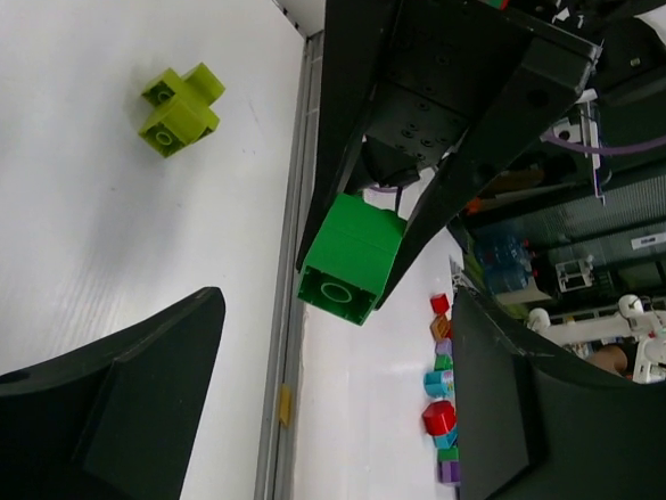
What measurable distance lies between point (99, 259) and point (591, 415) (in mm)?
337

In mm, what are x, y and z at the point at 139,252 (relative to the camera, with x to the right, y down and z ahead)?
(-154, 2, 356)

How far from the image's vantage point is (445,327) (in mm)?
845

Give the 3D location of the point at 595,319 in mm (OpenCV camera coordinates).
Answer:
(610, 161, 1021)

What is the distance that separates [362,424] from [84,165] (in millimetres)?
416

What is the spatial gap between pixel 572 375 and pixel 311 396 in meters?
0.431

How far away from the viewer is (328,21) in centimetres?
14.0

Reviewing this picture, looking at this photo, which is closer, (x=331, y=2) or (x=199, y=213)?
(x=331, y=2)

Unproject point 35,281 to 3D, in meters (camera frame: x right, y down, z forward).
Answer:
(-0.191, 0.020, 0.287)

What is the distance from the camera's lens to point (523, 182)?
4508 mm

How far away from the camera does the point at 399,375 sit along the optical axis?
0.668 m

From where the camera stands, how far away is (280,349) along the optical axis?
0.467 m

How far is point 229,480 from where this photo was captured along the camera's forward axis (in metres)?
0.370

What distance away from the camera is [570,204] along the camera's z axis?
419.1 cm

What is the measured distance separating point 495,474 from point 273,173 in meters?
0.478

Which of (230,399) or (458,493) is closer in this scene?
(230,399)

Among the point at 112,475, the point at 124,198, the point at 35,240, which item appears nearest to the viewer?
the point at 112,475

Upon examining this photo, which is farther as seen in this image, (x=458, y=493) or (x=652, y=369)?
(x=652, y=369)

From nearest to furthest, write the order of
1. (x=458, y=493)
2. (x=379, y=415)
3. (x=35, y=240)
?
(x=35, y=240) < (x=379, y=415) < (x=458, y=493)

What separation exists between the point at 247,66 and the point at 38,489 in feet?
1.811

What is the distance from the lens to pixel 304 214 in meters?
0.565

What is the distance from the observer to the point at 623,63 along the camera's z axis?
411 mm

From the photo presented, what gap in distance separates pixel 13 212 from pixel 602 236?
16.561ft
